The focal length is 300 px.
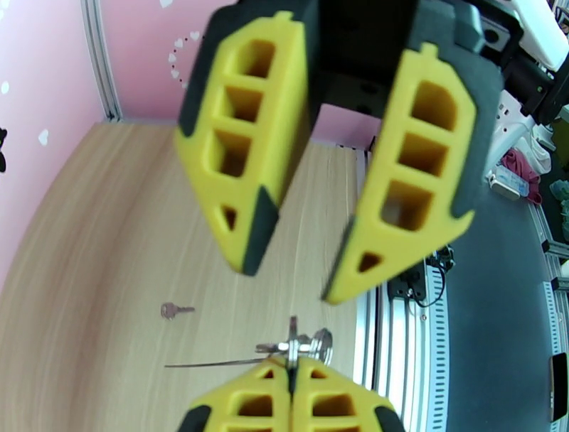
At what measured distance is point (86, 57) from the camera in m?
0.53

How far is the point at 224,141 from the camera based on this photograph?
7.1cm

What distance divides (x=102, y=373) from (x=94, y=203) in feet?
1.10

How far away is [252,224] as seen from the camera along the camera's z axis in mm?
69

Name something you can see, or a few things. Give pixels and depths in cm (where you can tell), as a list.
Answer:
- keyring (306, 347)
- bench (107, 234): 47.0 cm

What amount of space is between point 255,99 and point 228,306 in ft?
1.32

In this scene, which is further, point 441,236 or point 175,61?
point 175,61

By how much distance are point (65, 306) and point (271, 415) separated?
19.67 inches

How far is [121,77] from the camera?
632 millimetres

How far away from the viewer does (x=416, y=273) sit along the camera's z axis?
479mm

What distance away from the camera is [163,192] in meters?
0.53

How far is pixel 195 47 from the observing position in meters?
0.57

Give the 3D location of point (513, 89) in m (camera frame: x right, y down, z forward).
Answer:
(0.282, -0.168, 0.263)

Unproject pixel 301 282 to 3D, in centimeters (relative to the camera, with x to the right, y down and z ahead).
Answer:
(1.6, 9.3, 46.1)

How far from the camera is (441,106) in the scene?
59mm

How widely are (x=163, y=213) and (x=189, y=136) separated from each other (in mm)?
487

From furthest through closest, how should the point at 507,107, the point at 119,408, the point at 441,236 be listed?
the point at 119,408
the point at 507,107
the point at 441,236

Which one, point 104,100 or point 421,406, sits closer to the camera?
point 421,406
